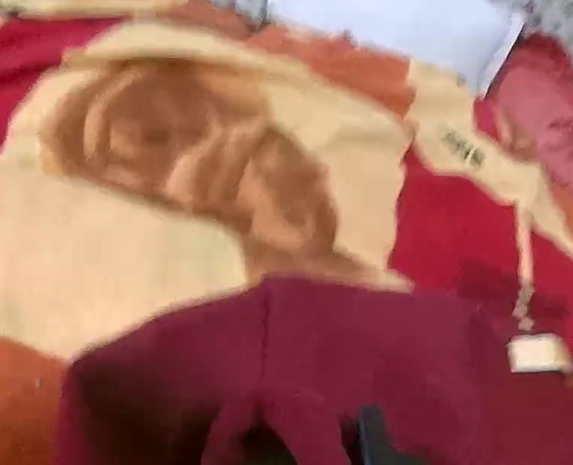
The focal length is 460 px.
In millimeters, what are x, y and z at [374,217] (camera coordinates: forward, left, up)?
(312, -60, 11)

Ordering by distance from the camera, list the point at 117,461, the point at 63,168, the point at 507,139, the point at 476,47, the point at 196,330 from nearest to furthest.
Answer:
the point at 117,461, the point at 196,330, the point at 63,168, the point at 507,139, the point at 476,47

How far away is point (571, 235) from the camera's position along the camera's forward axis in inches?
17.76

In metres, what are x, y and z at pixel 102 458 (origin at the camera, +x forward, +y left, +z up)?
(0.101, 0.048, -0.055)

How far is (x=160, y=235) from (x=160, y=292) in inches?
1.02

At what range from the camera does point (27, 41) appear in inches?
9.98

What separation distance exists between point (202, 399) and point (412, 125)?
1.031ft

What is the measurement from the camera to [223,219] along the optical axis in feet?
0.76

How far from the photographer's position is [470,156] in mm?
401

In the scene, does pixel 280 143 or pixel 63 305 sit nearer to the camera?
pixel 63 305

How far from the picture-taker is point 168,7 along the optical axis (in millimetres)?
342

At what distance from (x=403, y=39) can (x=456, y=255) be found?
1.411ft

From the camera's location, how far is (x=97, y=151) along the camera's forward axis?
22.1cm

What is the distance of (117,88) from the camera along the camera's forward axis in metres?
0.24

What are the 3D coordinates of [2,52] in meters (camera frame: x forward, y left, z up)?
(0.247, 0.186, 0.125)

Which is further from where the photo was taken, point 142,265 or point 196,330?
point 142,265

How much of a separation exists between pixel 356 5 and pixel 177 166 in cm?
50.0

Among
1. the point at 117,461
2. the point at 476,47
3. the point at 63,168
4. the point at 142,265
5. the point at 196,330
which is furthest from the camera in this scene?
the point at 476,47

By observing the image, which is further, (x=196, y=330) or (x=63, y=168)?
(x=63, y=168)

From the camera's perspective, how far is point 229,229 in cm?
21.1

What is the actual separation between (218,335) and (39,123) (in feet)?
0.51

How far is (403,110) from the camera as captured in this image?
0.38 metres

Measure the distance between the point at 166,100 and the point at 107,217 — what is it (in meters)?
0.10
